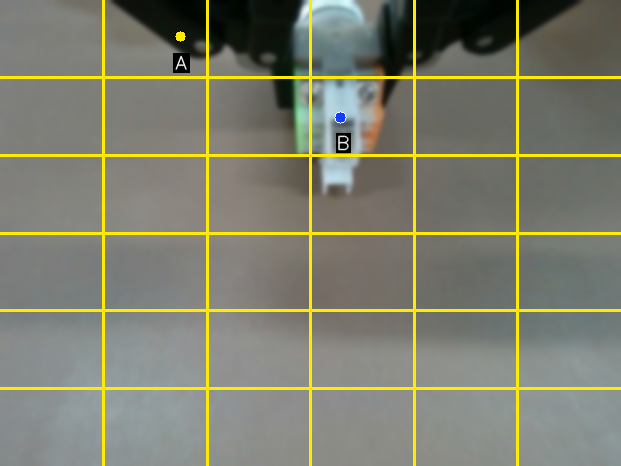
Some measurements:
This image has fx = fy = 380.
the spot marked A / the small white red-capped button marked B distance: 5.3 cm
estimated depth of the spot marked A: 10.4 cm
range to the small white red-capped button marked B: 12.3 cm
